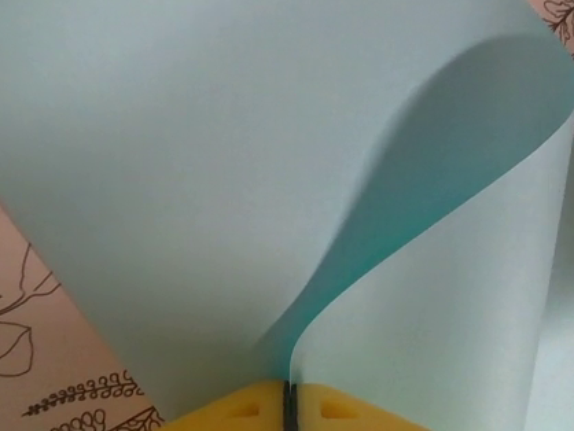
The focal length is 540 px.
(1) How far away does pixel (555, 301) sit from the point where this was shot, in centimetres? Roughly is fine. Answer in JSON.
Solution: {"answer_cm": 11}
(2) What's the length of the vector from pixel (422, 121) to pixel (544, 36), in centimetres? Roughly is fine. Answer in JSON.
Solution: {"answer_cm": 3}
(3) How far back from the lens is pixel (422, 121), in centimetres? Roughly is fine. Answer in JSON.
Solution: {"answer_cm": 10}
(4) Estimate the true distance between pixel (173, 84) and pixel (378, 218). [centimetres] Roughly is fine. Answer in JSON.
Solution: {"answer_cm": 4}
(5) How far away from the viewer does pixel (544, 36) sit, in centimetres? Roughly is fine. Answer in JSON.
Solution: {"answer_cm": 11}
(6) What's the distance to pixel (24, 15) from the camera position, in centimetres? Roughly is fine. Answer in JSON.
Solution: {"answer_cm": 8}
